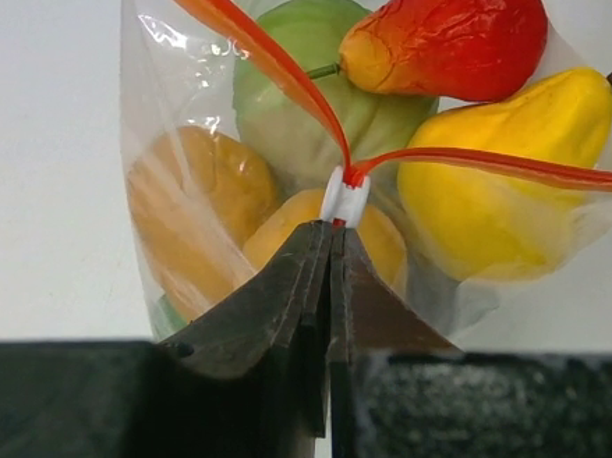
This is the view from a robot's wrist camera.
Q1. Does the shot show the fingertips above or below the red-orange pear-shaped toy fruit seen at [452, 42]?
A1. Below.

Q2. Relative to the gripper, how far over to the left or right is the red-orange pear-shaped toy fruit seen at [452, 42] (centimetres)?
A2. 4.0 centimetres to the right.

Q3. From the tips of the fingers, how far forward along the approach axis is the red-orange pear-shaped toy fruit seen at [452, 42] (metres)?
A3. 0.089 metres.

